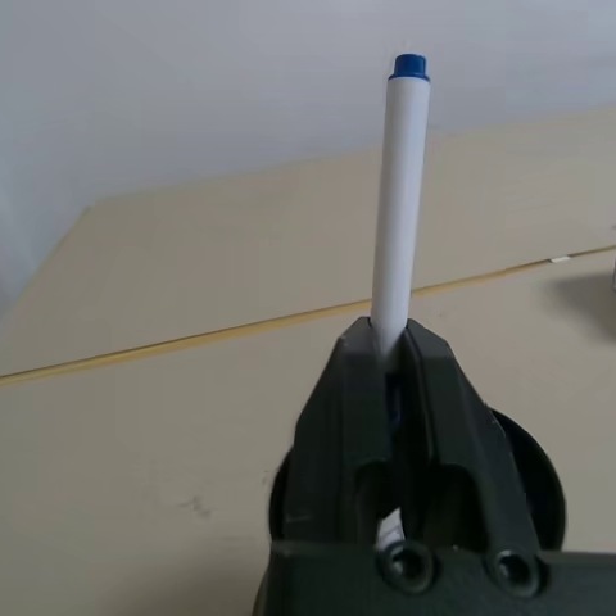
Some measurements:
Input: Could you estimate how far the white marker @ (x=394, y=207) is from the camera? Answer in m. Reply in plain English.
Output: The distance from the camera to the white marker @ (x=394, y=207) is 0.115 m.
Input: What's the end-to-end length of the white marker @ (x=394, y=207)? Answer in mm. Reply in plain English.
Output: Taking its longest dimension, the white marker @ (x=394, y=207) measures about 68 mm.
